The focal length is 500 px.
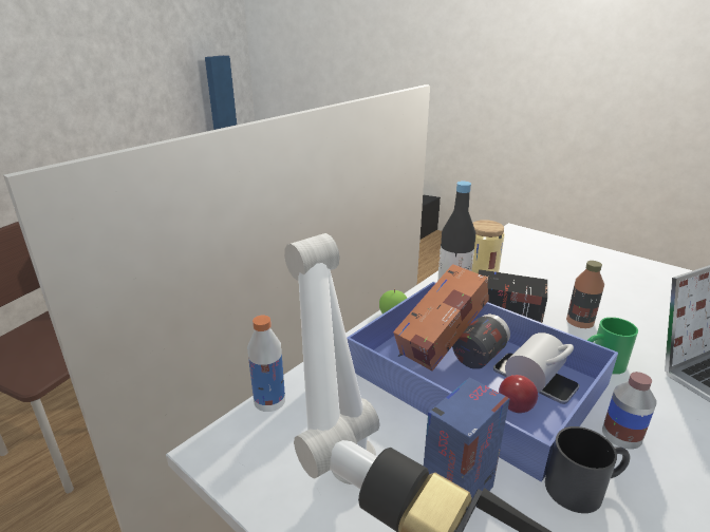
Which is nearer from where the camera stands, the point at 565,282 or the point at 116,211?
the point at 116,211

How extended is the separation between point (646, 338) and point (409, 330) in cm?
55.2

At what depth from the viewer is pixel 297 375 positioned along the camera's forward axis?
99.0cm

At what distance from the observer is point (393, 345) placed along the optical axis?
1.074 meters

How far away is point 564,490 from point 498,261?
685mm

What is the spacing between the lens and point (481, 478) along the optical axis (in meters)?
0.709

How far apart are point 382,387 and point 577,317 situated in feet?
1.606

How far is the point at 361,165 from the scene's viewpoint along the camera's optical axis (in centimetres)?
153.8

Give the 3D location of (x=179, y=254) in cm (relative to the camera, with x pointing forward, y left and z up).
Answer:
(112.0, 39.8, 2.5)

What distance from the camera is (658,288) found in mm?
1299

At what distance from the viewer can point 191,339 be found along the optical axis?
1222 millimetres

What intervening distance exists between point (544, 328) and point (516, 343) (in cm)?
7.9

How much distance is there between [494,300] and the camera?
1.169 m

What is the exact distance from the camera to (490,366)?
1014mm

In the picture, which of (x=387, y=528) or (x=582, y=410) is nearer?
(x=387, y=528)

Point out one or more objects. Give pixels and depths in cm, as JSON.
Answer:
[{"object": "bottle", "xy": [265, 366], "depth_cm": 85.3}, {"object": "box", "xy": [442, 317], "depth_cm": 94.5}, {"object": "jar", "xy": [488, 246], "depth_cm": 128.9}]

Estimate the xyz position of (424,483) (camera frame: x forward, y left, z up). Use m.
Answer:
(0.564, -0.077, -0.243)

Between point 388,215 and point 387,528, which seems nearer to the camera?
point 387,528
